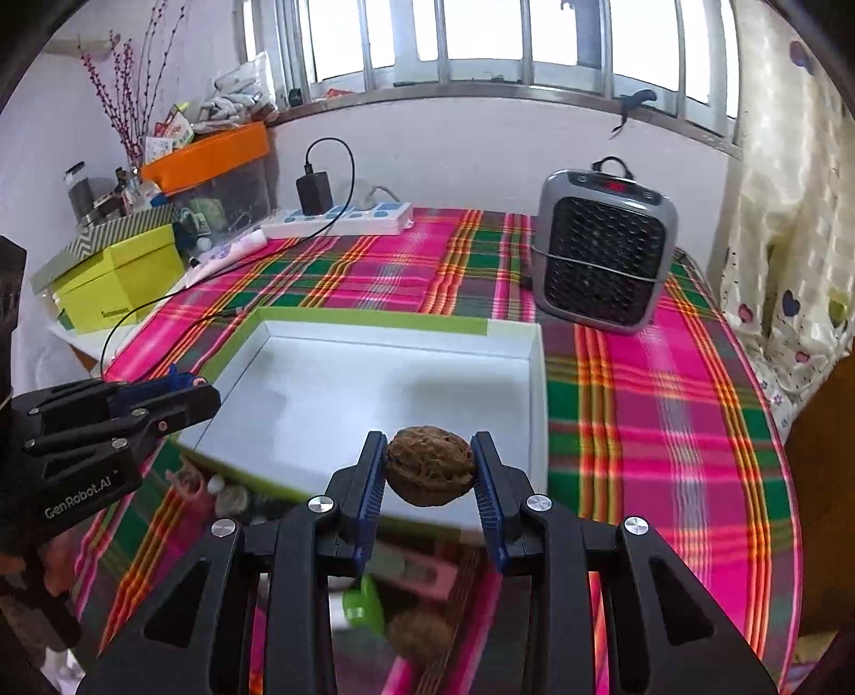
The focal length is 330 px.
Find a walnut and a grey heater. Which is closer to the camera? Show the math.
Walnut: at (430, 464), depth ≈ 10.0 cm
Grey heater: at (604, 251), depth ≈ 21.5 cm
Comparison: 10.0 < 21.5
Answer: walnut
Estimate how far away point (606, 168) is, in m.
0.42
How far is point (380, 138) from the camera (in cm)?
49.7
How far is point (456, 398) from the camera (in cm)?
22.4
